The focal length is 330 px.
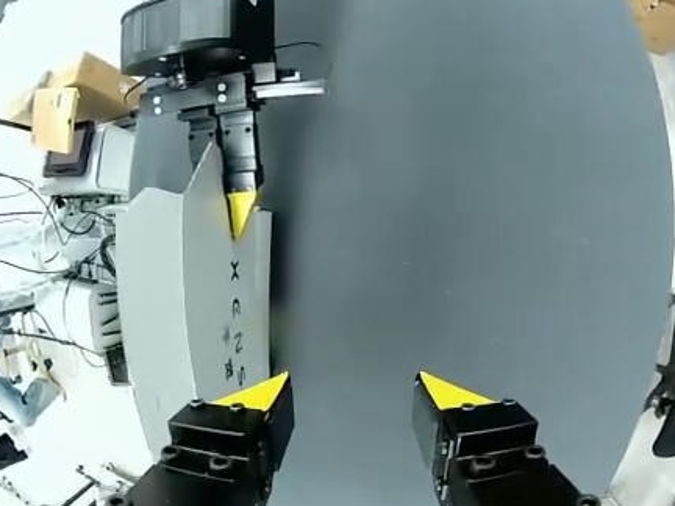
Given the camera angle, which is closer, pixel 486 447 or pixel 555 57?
pixel 486 447

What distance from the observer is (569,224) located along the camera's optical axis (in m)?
0.284

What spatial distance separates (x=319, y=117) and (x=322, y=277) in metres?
0.159

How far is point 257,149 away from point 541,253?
28.2cm

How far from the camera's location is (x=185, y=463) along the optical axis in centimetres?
6.3

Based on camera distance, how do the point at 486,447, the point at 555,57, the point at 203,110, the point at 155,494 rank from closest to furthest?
the point at 155,494, the point at 486,447, the point at 203,110, the point at 555,57

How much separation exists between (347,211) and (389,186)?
47mm

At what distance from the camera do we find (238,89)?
0.174m

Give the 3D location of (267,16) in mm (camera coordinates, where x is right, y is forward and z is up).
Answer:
(-45, 162, 146)

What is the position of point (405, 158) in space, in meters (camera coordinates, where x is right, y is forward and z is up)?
(0.064, 0.302, 0.091)

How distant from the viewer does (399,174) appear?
11.96 inches

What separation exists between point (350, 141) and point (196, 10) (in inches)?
8.54

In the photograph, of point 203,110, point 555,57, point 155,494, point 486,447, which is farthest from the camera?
point 555,57

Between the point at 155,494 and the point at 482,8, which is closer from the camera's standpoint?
the point at 155,494

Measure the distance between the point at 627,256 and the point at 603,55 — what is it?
267 millimetres

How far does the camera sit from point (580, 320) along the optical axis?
28.6 cm

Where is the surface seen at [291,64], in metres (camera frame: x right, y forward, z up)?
(-0.052, 0.311, 0.202)

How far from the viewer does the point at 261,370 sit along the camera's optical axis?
0.957 feet

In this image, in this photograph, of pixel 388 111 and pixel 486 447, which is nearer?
pixel 486 447

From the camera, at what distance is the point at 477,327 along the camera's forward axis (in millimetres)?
301

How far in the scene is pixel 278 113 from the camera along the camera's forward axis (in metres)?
0.315

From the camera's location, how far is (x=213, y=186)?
0.189m

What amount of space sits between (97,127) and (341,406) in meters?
1.140
